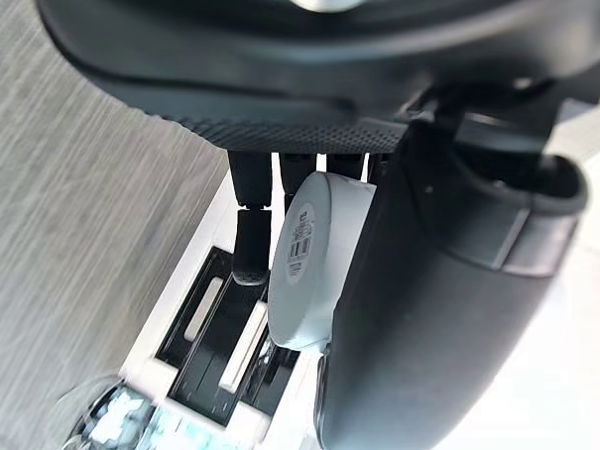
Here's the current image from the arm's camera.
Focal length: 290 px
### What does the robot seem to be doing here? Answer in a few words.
Gripping a round, labelled object

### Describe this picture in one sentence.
A black robot hand holds a pale, round object with a printed label above a white surface with dark rectangular sections, with a grey wood-grain surface to the left.

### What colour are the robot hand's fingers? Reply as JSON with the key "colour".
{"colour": "black"}

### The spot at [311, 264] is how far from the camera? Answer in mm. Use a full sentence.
The distance between the lens and the spot at [311, 264] is 98 mm.

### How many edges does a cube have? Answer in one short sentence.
A cube has 12 edges.

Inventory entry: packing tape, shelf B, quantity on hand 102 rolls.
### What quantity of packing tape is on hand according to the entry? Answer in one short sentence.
There are 102 rolls of packing tape on hand.

